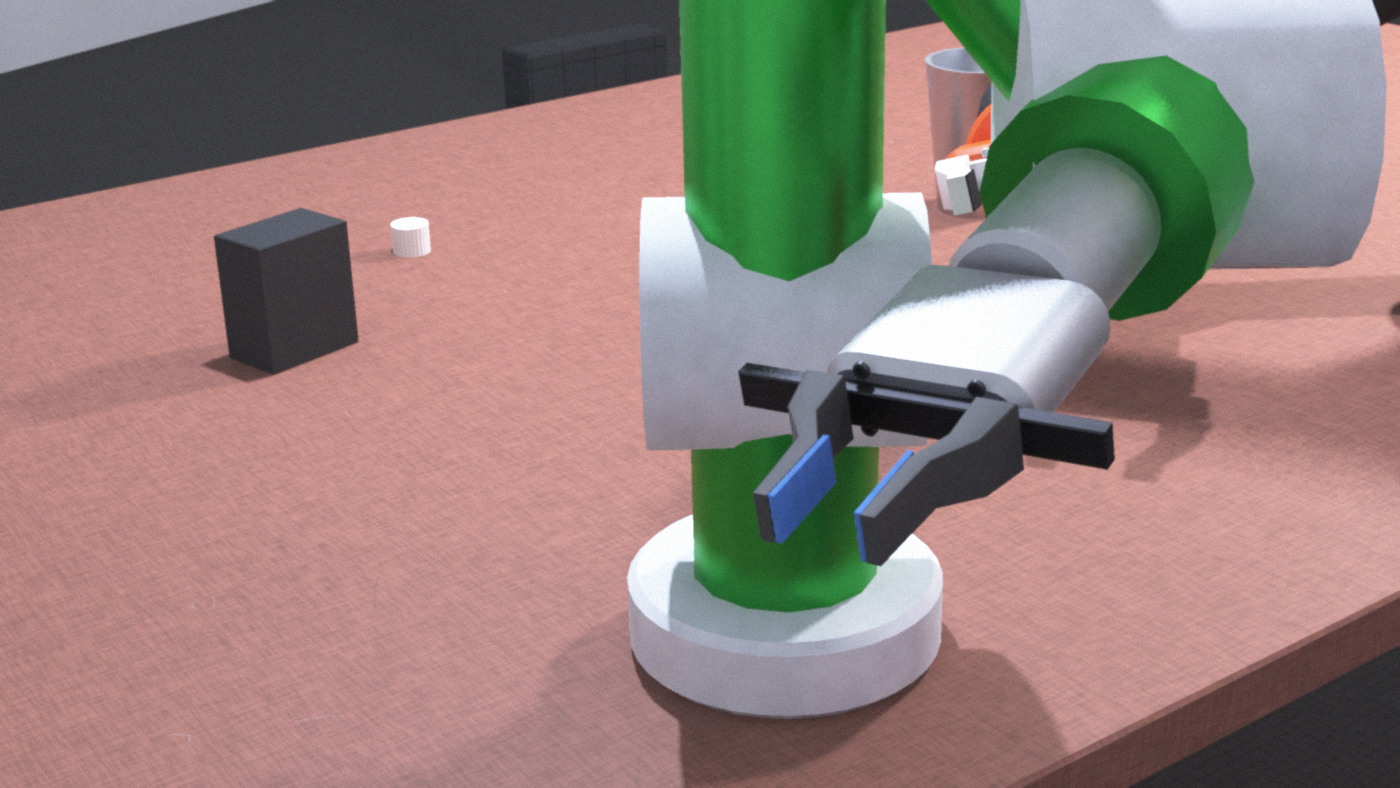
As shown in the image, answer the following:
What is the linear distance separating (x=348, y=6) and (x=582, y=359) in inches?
162.27

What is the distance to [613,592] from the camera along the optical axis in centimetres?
85.6

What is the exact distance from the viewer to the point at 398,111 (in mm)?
4040

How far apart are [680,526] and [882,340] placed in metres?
0.33

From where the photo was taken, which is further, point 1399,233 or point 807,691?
point 1399,233

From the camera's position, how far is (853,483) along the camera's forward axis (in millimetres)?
756

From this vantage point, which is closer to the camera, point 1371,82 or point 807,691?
point 1371,82

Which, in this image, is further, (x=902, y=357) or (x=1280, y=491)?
(x=1280, y=491)

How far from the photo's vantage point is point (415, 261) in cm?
126.8

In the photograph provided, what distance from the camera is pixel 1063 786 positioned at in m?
0.73

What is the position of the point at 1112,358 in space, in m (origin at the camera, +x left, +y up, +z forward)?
(-0.235, 0.020, 1.090)

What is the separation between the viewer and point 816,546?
2.486 ft

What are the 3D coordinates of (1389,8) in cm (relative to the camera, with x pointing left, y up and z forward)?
(-39.1, 21.9, 108.6)

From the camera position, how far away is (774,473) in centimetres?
48.2

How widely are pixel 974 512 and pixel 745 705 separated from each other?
0.21 m

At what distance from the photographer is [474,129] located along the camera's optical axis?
61.39 inches

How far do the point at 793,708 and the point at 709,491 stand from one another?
0.300ft
